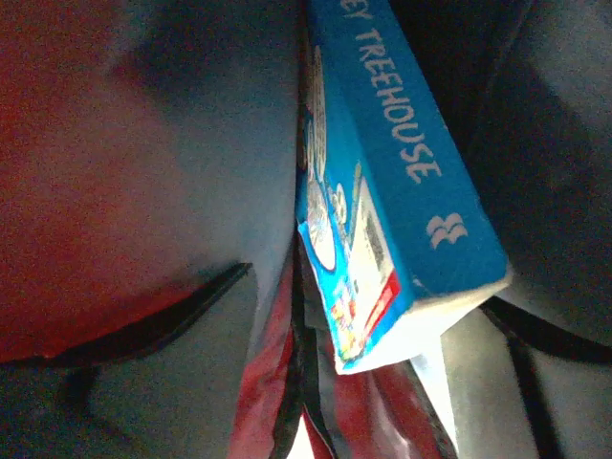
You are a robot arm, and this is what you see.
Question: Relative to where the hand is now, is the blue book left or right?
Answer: right

